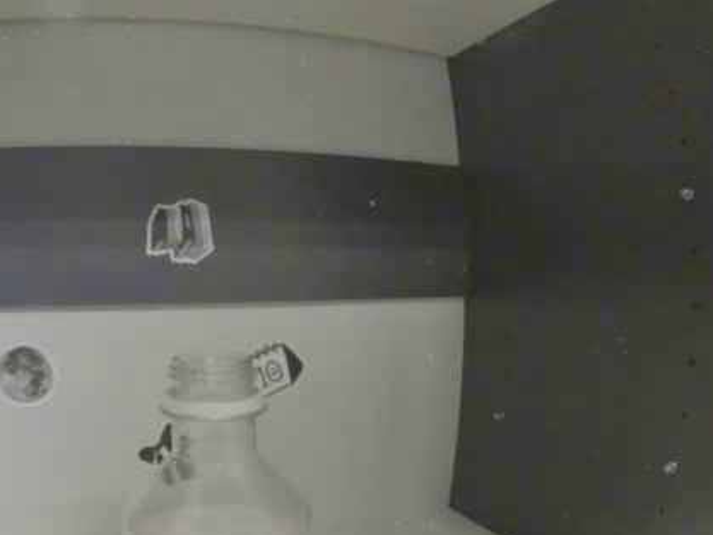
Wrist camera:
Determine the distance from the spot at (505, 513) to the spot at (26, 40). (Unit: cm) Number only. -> 54.5
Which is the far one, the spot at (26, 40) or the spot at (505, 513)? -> spot at (505, 513)
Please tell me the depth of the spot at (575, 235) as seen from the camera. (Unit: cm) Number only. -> 34.9
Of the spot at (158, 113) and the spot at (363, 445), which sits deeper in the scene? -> spot at (363, 445)
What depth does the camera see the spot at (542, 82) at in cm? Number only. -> 36.4
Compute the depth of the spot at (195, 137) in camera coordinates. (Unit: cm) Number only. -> 36.4
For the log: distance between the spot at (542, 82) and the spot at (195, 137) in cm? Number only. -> 25.6
